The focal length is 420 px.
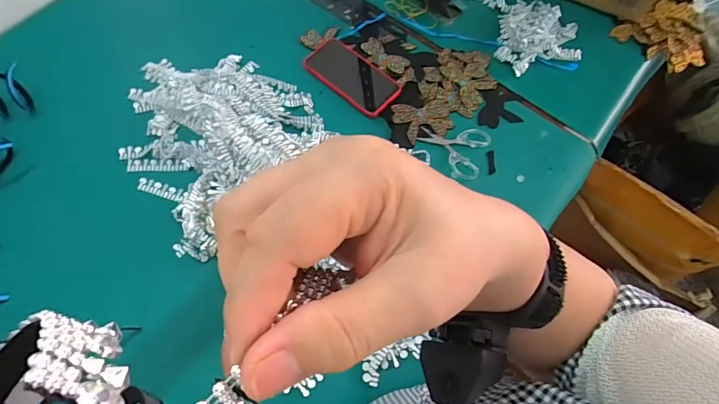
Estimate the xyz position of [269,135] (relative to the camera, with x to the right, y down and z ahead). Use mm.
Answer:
(-135, -100, 638)

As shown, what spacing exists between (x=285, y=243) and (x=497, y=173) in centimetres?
58.5

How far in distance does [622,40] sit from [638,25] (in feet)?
0.135

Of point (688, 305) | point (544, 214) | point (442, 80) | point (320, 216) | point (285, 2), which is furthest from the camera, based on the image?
point (688, 305)

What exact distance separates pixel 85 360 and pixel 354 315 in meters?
0.065

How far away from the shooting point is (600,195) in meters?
1.051

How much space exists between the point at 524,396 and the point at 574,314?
0.058 metres

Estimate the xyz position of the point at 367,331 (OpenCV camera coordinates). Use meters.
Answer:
(0.002, 0.037, 0.119)

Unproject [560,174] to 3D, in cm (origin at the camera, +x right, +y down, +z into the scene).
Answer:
(31.4, -4.3, 64.3)

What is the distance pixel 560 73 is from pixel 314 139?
447 mm

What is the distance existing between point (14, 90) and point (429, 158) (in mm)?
644

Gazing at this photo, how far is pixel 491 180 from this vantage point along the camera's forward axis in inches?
25.43

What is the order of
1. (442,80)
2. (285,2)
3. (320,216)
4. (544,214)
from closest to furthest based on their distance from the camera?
(320,216), (544,214), (442,80), (285,2)

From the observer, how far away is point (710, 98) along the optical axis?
1.022 m

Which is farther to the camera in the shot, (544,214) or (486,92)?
(486,92)

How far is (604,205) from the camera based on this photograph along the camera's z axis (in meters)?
1.058

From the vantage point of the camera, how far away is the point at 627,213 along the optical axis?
3.328 feet

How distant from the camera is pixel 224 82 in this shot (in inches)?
27.11

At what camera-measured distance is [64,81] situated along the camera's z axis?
731 millimetres

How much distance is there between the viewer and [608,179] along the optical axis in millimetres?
981

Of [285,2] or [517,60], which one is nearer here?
[517,60]

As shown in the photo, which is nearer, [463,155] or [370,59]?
[463,155]

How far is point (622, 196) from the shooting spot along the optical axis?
3.235ft
